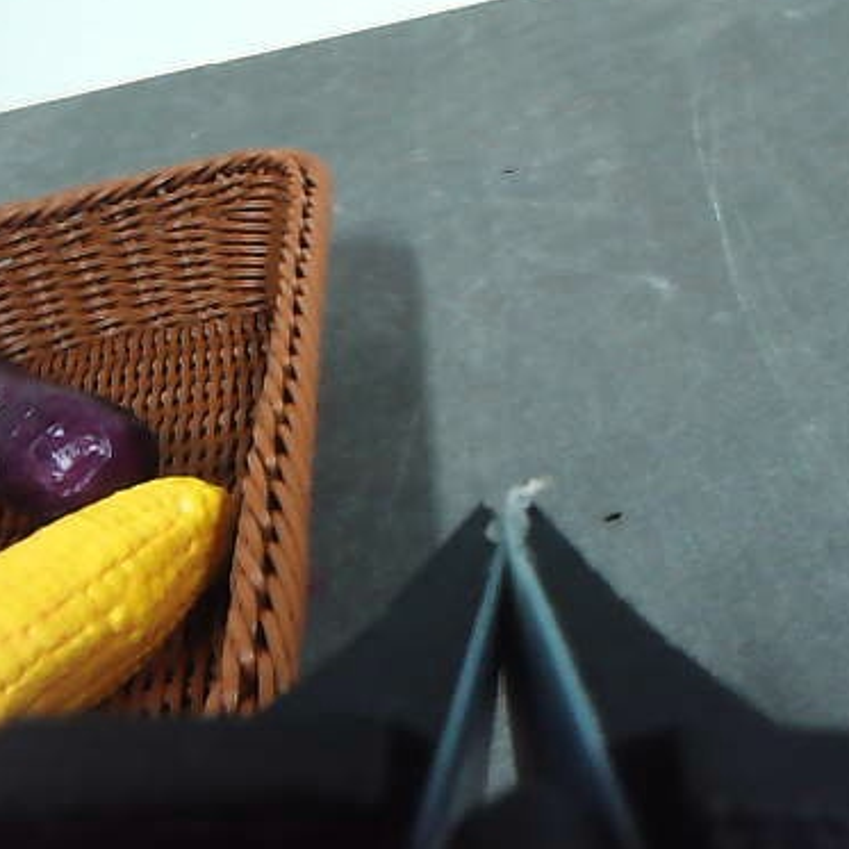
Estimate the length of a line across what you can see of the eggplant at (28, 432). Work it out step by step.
Physical size ≈ 3.4 cm
Edge pixels: (1, 498), (50, 383)
Size in the image = √((50 − 1)² + (498 − 383)²) = 125 px
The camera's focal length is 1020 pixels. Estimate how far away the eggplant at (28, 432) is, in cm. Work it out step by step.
Distance = focal length × physical size / size in the image = 1020 × 3.4 / 125 = 27.7 cm
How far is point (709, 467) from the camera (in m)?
0.305
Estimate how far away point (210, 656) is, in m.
0.266
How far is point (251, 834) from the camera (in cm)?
5.3
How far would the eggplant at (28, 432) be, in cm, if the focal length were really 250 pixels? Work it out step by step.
Distance = focal length × physical size / size in the image = 250 × 3.4 / 125 = 6.8 cm
